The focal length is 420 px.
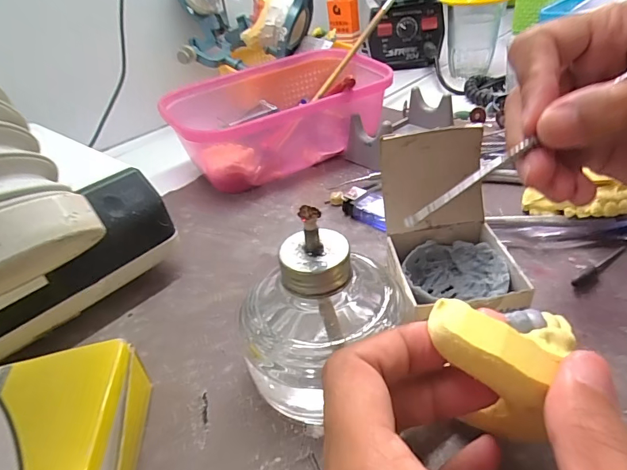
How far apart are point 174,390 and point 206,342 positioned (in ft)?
0.096

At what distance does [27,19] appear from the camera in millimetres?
533

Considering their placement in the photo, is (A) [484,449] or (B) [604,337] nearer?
(A) [484,449]

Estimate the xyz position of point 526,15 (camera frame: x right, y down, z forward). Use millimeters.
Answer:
(353, -364, 688)

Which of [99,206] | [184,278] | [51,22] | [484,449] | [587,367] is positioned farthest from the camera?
[51,22]

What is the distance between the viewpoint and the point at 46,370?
0.177 metres

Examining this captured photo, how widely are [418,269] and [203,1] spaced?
390 millimetres

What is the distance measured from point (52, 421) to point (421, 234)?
0.599 feet

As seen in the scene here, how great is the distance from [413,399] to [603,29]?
0.547 ft

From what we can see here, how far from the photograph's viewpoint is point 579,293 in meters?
0.222

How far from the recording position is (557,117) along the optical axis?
0.516 ft

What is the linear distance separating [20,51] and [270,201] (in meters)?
0.482

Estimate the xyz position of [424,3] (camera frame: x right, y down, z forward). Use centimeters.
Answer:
(14.4, -30.1, 54.2)

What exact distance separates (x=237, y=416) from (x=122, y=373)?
0.172 feet

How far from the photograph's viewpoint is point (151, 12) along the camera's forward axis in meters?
0.470

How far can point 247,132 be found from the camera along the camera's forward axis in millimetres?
310

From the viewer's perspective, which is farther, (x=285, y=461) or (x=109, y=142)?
(x=109, y=142)

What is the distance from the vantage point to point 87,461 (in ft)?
0.466

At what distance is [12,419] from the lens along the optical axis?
0.161 meters

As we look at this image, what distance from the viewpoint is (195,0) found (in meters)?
0.454

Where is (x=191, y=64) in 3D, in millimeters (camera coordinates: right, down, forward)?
(-132, -184, 454)

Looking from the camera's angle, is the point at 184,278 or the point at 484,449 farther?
the point at 184,278

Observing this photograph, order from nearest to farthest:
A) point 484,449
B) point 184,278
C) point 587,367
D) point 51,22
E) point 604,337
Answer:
point 587,367
point 484,449
point 604,337
point 184,278
point 51,22
